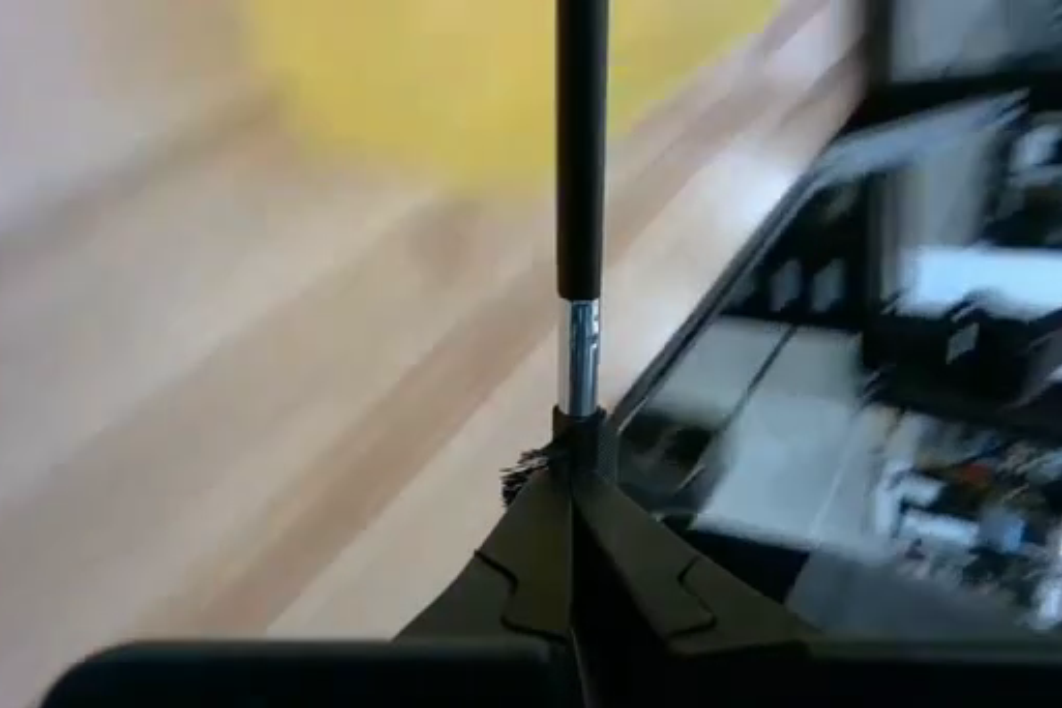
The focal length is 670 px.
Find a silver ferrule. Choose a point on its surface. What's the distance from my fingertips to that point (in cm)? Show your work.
Where the fingertips would meet: pixel (566, 496), depth ~ 11.0 cm
Silver ferrule: pixel (578, 323), depth ~ 9.7 cm
Ahead = object depth - fingertip depth = 9.7 - 11.0 = -1.3 cm
Right of the fingertips ~ 0.1 cm
Down from the fingertips ~ -2.7 cm
Distance = sqrt(ahead**2 + right**2 + down**2) = sqrt((-1.3)**2 + 0.1**2 + (-2.7)**2) = 3.0 cm
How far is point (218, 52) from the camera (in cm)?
15.3
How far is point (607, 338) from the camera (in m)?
0.31
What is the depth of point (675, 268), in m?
0.35
